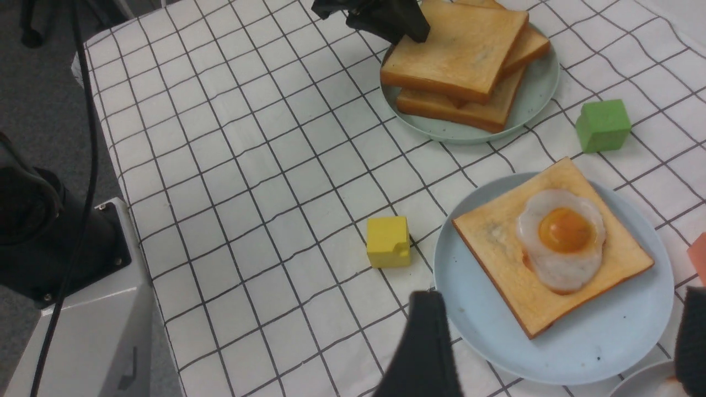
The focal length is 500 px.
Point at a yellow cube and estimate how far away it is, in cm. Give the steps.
Location: (388, 233)
Edges: (386, 217), (389, 267)
Size in the image = √((389 − 386)² + (267 − 217)²) = 50 px
True size ≈ 4.5 cm
Depth = focal length × true size ÷ size in the image = 500 × 4.5 ÷ 50 = 45.0 cm
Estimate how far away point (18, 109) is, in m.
1.70
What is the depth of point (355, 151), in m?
0.53
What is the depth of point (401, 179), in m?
0.50
